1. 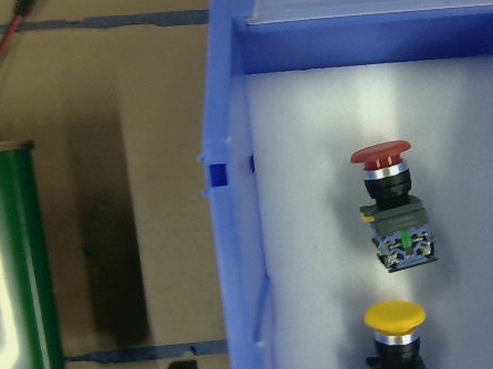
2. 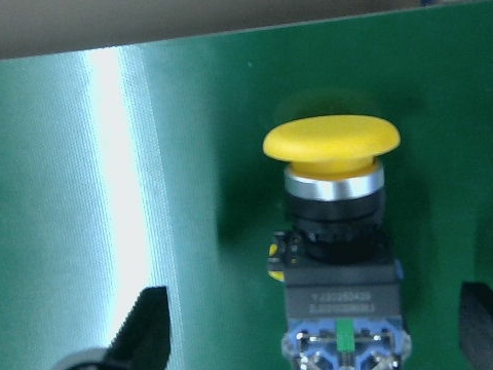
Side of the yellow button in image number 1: right.
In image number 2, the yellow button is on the right.
